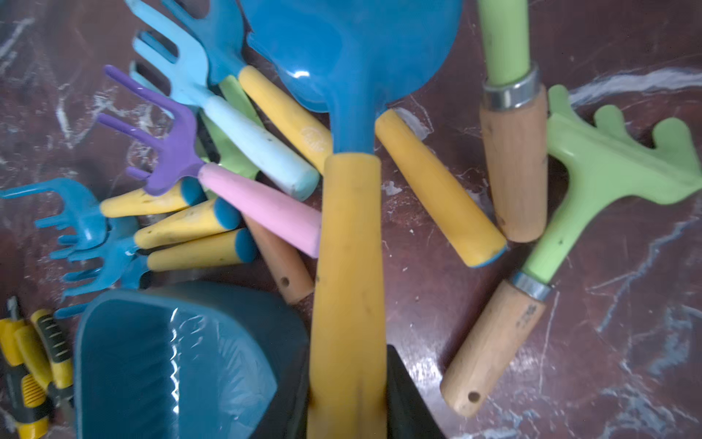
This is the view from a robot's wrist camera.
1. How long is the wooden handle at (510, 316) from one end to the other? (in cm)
about 7.9 centimeters
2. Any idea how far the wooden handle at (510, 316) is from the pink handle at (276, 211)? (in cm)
about 14.7 centimeters
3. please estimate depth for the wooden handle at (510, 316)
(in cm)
about 13.8 centimeters
